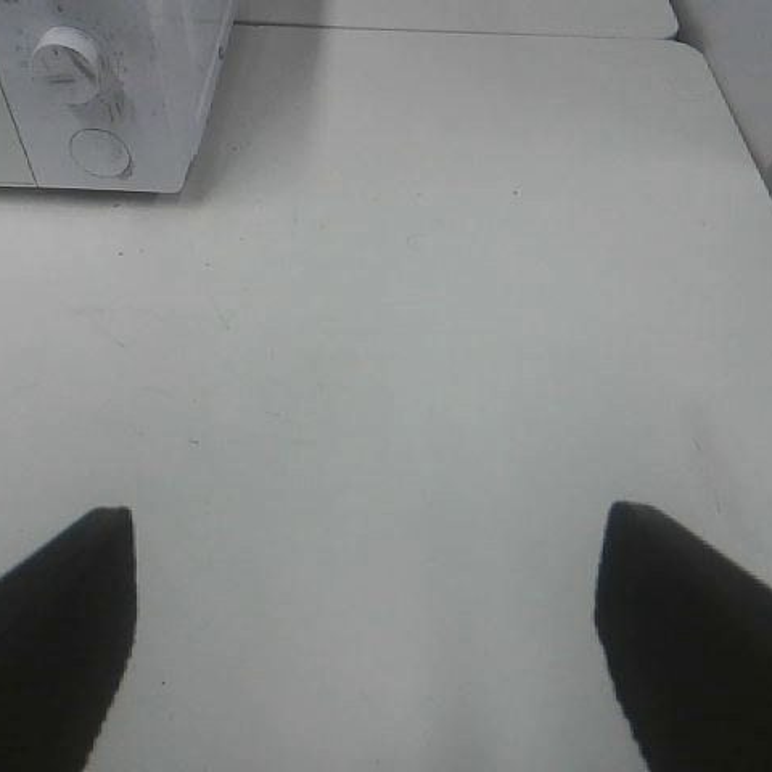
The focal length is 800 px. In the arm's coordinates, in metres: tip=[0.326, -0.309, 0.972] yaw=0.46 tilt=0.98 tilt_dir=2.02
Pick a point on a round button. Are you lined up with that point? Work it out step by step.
Round button: pixel (98, 151)
Going straight down, the gripper lands: below the picture
Offset right in the picture ≈ -0.152 m
Offset up in the picture ≈ 0.345 m
Picture right, in the arm's axes = (cos(yaw), sin(yaw)) = (cos(0.46), sin(0.46)) = (0.896, 0.444)
Picture up, in the arm's axes = (-sin(yaw), cos(yaw)) = (-0.444, 0.896)
Move = offset right · picture right + offset up · picture up = -0.152 · (0.896, 0.444) + 0.345 · (-0.444, 0.896) = (-0.289, 0.242) m
Target = tip + move = (0.326, -0.309) + (-0.289, 0.242) = (0.037, -0.067) m
Distance to move = √((-0.289)² + 0.242²) = 0.377 m
Lined up (within 0.02 m)? 0.377 ≥ 0.02, so no
